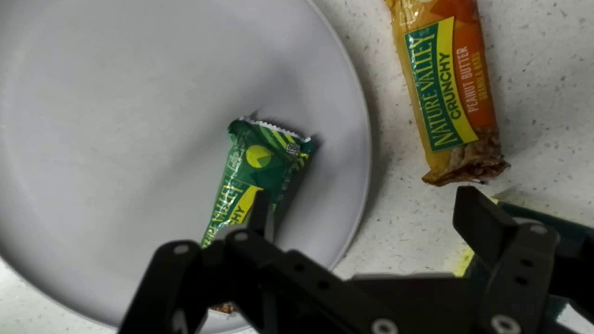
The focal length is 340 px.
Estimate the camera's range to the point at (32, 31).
about 19.7 cm
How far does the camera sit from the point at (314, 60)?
about 19.5 cm
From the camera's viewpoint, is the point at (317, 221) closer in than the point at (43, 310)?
yes
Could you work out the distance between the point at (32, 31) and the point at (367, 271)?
about 26.0 cm
